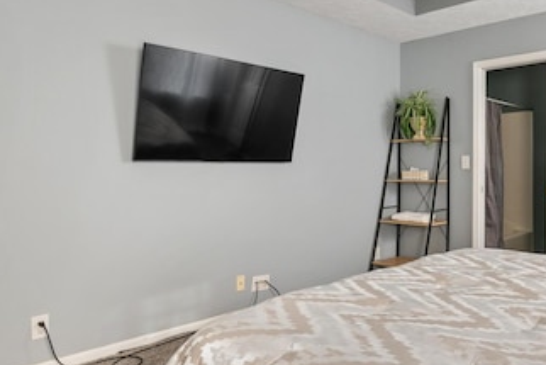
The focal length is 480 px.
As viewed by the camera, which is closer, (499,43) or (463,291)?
(463,291)

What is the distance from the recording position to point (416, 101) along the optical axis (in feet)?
13.7

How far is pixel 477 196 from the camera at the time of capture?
3.98m

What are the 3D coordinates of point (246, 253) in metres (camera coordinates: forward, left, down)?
(3.64, 0.16, 0.52)

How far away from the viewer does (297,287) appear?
3.91 m

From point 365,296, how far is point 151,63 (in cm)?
202

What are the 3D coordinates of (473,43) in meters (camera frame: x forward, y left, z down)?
(3.95, -1.80, -1.25)

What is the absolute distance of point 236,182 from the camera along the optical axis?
359 centimetres

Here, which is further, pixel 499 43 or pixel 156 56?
pixel 499 43

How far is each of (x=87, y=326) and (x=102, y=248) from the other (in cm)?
44

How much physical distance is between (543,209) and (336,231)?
7.53ft

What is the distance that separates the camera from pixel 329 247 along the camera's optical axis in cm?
411

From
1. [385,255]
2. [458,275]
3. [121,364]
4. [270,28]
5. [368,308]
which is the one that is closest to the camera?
[368,308]

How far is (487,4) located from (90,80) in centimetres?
279

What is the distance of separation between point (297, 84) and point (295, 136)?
42 cm

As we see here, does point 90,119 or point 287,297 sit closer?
point 287,297

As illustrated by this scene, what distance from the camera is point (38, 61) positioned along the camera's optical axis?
2.82 meters

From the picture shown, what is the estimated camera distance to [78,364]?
298 cm

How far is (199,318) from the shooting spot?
3442 millimetres

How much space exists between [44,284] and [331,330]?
1.99m

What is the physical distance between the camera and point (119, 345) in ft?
10.3

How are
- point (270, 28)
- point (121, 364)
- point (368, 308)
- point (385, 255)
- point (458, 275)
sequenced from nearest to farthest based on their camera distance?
point (368, 308)
point (458, 275)
point (121, 364)
point (270, 28)
point (385, 255)

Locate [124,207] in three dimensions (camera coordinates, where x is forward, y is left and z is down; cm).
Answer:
(314, 85, 15)
